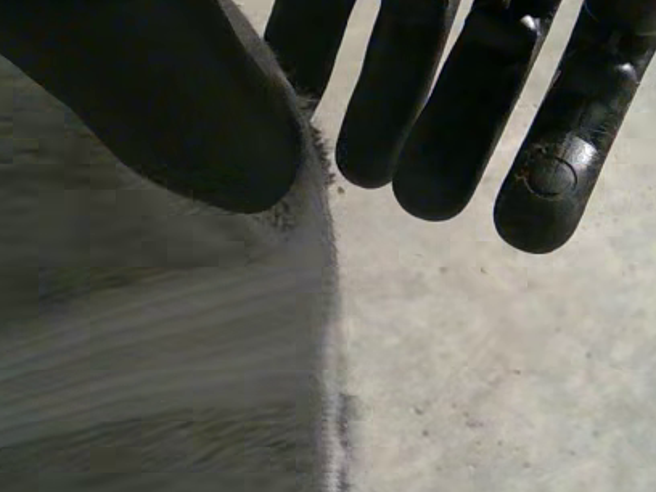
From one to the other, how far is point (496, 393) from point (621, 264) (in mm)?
227

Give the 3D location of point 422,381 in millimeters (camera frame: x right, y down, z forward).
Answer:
(87, 125, 586)

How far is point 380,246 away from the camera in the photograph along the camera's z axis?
64.1 centimetres

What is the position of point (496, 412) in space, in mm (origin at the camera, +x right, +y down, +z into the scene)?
(156, 154, 585)

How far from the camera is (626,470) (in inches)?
22.88

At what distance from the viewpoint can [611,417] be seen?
604 mm

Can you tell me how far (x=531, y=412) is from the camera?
0.591 metres

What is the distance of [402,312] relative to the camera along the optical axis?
0.614 m

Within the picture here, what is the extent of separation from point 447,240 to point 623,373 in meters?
0.220

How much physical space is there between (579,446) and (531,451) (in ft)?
0.165

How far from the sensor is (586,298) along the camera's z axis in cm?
66.3

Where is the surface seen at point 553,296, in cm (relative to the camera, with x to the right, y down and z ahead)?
(23.6, 5.3, 65.6)

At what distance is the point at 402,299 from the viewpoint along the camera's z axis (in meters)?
0.619

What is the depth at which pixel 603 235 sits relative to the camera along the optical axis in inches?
27.91

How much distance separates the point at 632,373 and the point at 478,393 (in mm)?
172

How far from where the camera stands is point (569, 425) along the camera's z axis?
59.2 cm

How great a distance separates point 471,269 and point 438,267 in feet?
0.121
